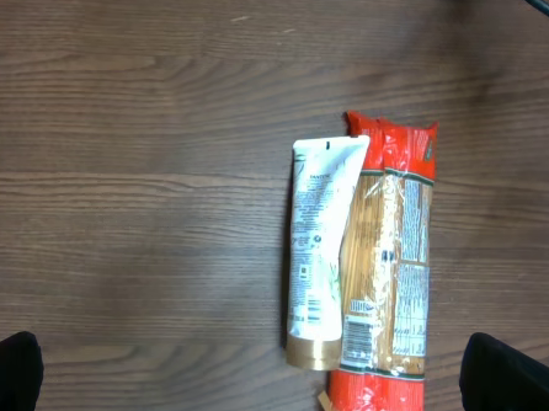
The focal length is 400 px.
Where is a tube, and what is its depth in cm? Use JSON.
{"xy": [329, 158], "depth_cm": 37.3}
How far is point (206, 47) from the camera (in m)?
0.410
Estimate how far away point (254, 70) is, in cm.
41.1
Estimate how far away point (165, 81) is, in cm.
40.1
